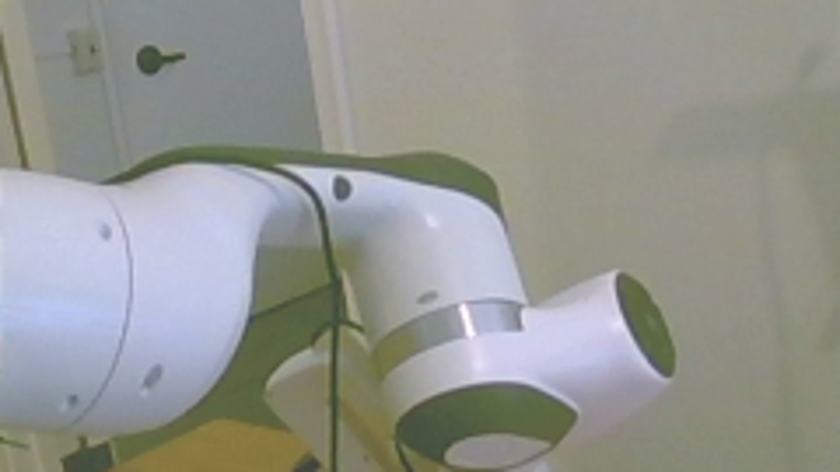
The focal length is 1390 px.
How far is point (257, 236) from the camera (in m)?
0.63
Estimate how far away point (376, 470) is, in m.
0.90
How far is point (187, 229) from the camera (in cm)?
58.0
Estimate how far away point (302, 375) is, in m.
0.89
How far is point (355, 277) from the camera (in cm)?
77.7
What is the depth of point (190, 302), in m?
0.56
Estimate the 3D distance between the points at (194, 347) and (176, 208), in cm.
6.3
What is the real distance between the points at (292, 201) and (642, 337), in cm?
21.5
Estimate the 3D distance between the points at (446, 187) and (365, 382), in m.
0.16
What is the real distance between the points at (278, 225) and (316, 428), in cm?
23.5
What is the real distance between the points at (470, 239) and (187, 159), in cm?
18.3
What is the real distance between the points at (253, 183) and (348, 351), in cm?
24.4
